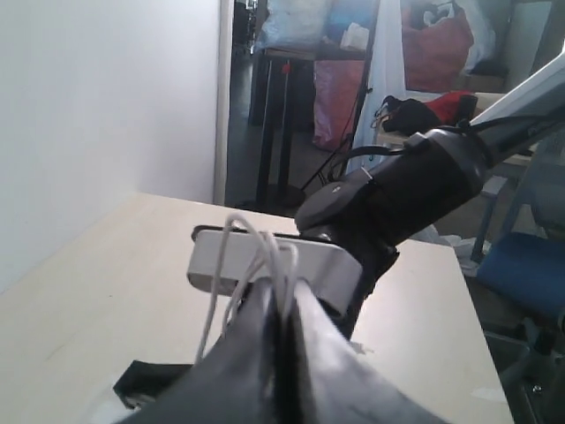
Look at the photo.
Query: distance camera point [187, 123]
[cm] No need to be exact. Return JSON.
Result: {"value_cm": 123}
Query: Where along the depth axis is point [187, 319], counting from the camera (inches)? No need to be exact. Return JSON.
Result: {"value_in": 25}
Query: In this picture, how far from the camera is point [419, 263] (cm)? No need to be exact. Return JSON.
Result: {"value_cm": 83}
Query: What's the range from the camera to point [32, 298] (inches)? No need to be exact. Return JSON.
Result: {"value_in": 25}
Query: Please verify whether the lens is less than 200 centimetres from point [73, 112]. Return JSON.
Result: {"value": true}
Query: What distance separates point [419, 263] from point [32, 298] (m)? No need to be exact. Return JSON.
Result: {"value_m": 0.65}
